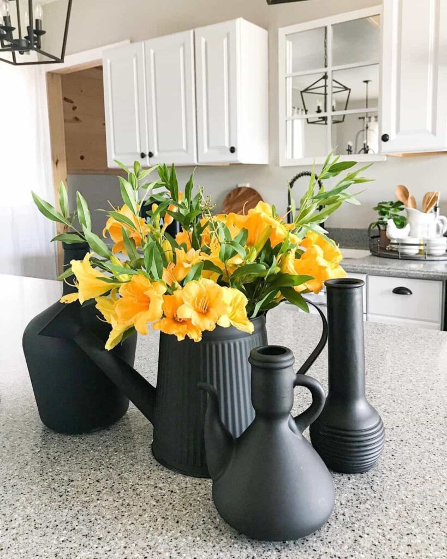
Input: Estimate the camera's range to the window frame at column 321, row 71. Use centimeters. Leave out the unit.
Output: 462.2
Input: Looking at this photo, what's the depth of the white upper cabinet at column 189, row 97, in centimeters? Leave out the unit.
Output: 467.2
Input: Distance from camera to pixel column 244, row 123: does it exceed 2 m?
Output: Yes.
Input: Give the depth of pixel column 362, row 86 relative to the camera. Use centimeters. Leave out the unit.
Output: 450.7
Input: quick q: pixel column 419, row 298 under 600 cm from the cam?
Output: Yes.
